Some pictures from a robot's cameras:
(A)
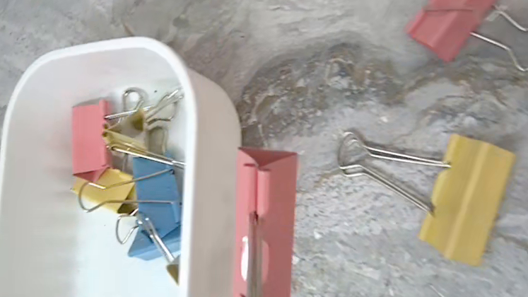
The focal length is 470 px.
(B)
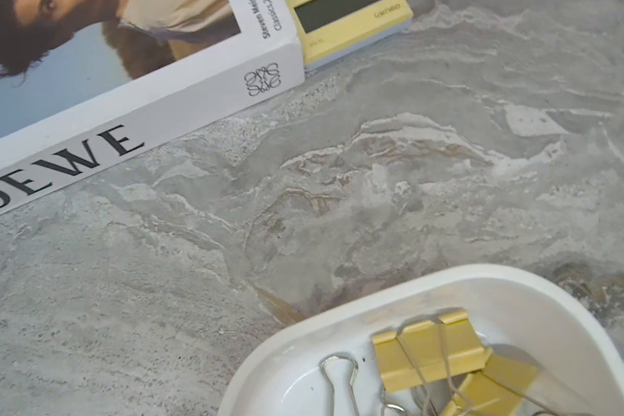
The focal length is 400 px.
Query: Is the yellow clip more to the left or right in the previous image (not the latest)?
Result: right
